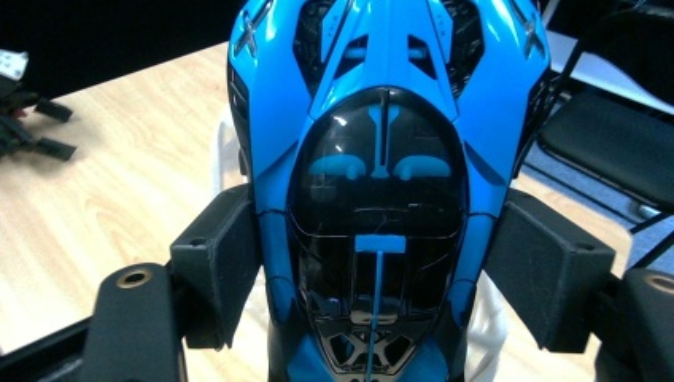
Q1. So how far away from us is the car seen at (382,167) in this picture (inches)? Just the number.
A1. 2.9

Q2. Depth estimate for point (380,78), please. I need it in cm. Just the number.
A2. 7.0

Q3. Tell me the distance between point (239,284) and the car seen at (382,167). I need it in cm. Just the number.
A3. 4.2

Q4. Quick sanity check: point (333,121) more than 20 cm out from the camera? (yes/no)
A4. No.

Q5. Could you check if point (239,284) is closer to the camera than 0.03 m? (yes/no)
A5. No.

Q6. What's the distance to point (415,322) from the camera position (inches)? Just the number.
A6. 3.5

